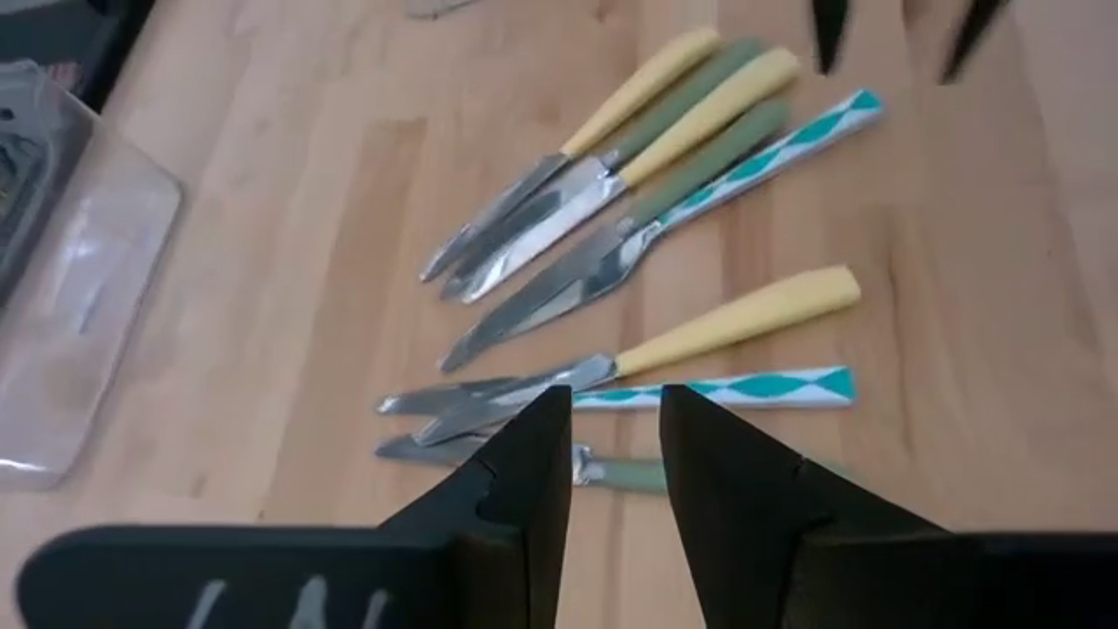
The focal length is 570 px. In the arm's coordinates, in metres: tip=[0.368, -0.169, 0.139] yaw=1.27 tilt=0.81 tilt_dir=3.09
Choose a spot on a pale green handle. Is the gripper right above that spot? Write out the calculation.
Pale green handle: at (739, 53)
Going straight down, the gripper lands at: (674, 505)
Gap right in the picture ≈ 0.055 m
Gap up in the picture ≈ 0.235 m
Picture right, in the arm's axes = (cos(yaw), sin(yaw)) = (cos(1.27), sin(1.27)) = (0.296, 0.955)
Picture up, in the arm's axes = (-sin(yaw), cos(yaw)) = (-0.955, 0.296)
Move = gap right · picture right + gap up · picture up = 0.055 · (0.296, 0.955) + 0.235 · (-0.955, 0.296) = (-0.208, 0.122) m
Goal = tip + move = (0.368, -0.169) + (-0.208, 0.122) = (0.160, -0.047) m
Length of the move = √((-0.208)² + 0.122²) = 0.241 m
Lined up (within 0.02 m)? 0.241 ≥ 0.02, so no
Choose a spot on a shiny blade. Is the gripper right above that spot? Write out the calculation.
Shiny blade: at (514, 194)
Going straight down, the gripper lands at: (674, 505)
Gap right in the picture ≈ -0.078 m
Gap up in the picture ≈ 0.173 m
Picture right, in the arm's axes = (cos(yaw), sin(yaw)) = (cos(1.27), sin(1.27)) = (0.296, 0.955)
Picture up, in the arm's axes = (-sin(yaw), cos(yaw)) = (-0.955, 0.296)
Move = gap right · picture right + gap up · picture up = -0.078 · (0.296, 0.955) + 0.173 · (-0.955, 0.296) = (-0.188, -0.023) m
Goal = tip + move = (0.368, -0.169) + (-0.188, -0.023) = (0.180, -0.192) m
Length of the move = √((-0.188)² + (-0.023)²) = 0.189 m
Lined up (within 0.02 m)? 0.189 ≥ 0.02, so no
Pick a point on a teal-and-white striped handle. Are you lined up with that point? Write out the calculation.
Teal-and-white striped handle: at (856, 112)
Going straight down, the gripper lands at: (674, 505)
Gap right in the picture ≈ 0.104 m
Gap up in the picture ≈ 0.179 m
Picture right, in the arm's axes = (cos(yaw), sin(yaw)) = (cos(1.27), sin(1.27)) = (0.296, 0.955)
Picture up, in the arm's axes = (-sin(yaw), cos(yaw)) = (-0.955, 0.296)
Move = gap right · picture right + gap up · picture up = 0.104 · (0.296, 0.955) + 0.179 · (-0.955, 0.296) = (-0.140, 0.152) m
Goal = tip + move = (0.368, -0.169) + (-0.140, 0.152) = (0.228, -0.017) m
Length of the move = √((-0.140)² + 0.152²) = 0.207 m
Lined up (within 0.02 m)? 0.207 ≥ 0.02, so no
